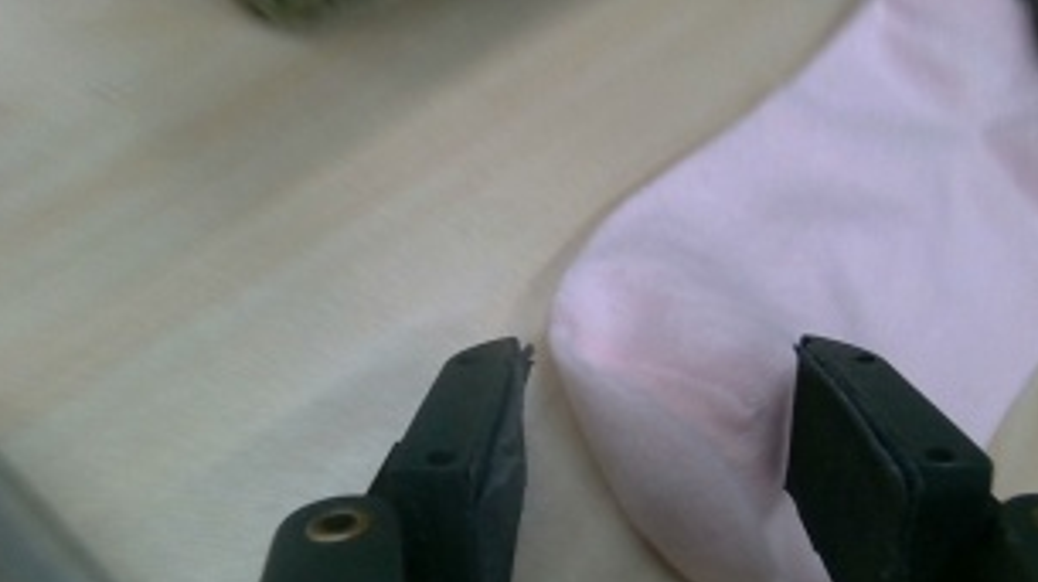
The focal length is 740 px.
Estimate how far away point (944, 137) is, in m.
0.166
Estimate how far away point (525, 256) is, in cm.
12.9
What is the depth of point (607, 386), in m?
0.097
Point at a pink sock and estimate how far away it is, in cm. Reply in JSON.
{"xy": [906, 219], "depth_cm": 14.9}
